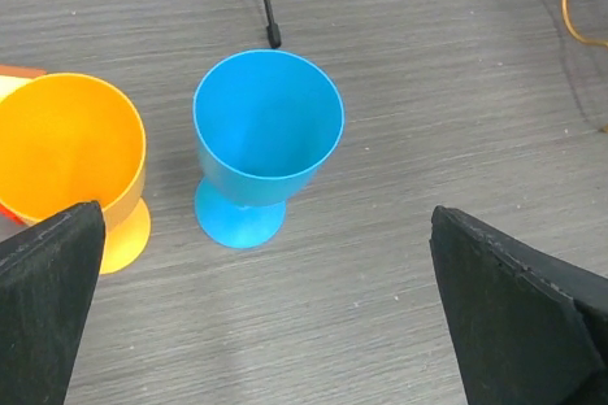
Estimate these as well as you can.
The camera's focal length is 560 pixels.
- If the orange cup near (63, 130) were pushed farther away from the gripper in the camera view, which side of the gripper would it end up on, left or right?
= left
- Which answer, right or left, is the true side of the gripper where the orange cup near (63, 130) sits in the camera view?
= left
